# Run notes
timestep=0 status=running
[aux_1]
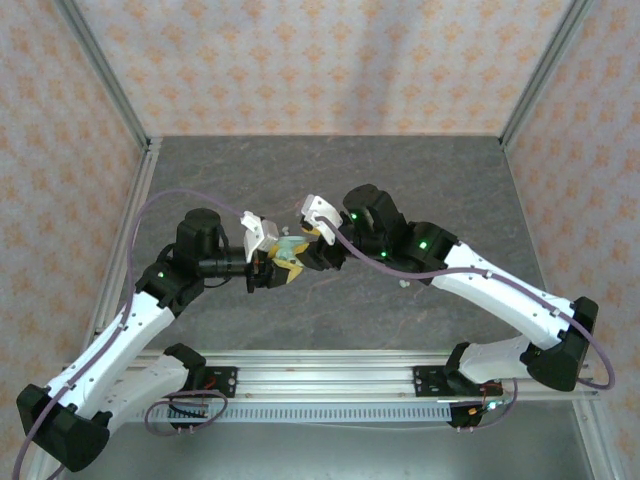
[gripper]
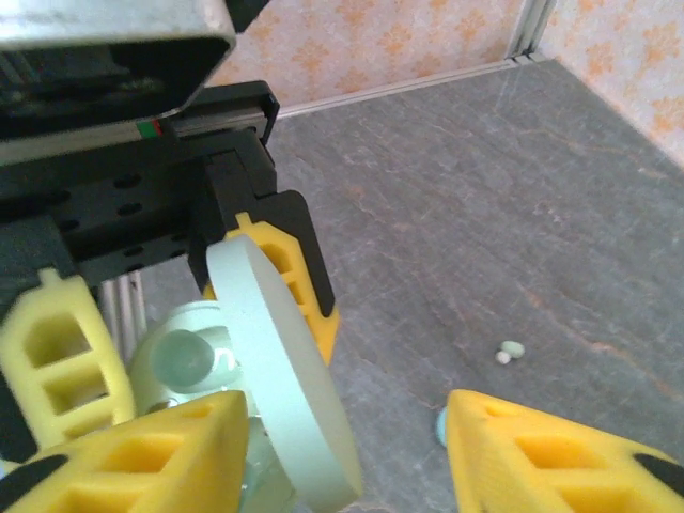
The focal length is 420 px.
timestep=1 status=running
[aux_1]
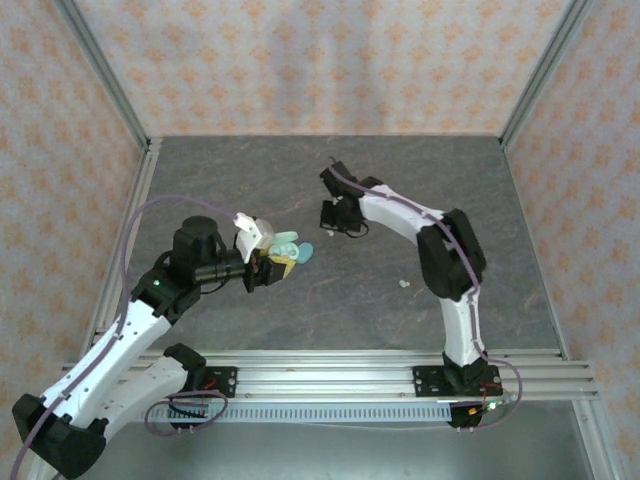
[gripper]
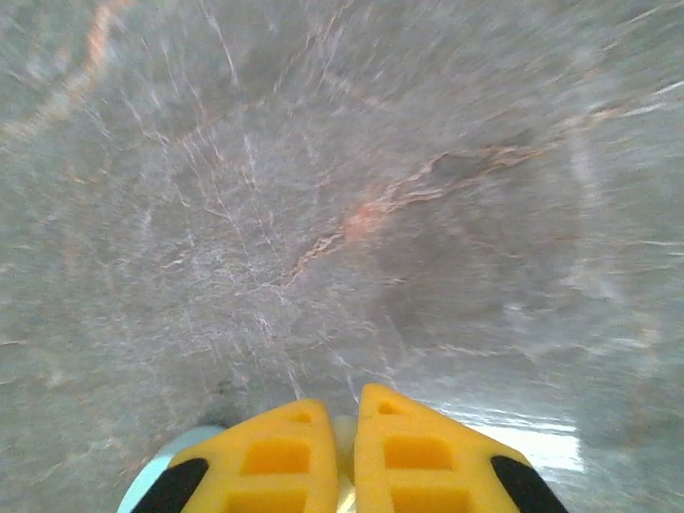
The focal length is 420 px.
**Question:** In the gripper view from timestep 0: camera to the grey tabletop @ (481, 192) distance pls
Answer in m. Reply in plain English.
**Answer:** Estimated at 0.531 m.

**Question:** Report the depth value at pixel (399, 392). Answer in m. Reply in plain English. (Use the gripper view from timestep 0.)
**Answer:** 0.388 m from the camera.

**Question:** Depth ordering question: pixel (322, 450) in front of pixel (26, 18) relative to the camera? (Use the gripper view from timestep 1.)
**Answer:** yes

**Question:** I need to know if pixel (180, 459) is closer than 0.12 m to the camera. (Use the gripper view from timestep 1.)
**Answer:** yes

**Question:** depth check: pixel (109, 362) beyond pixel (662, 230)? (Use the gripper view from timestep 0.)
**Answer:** no

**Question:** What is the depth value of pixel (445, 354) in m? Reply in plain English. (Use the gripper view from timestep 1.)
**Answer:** That's 0.130 m.

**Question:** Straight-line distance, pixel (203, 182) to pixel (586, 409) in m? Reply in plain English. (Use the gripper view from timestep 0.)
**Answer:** I'd say 0.407 m.

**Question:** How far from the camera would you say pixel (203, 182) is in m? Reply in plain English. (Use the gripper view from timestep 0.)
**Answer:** It's 0.114 m away.

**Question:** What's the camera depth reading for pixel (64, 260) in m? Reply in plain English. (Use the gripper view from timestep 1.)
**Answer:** The depth is 0.168 m.

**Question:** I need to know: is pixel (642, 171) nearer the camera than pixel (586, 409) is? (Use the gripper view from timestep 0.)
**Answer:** no

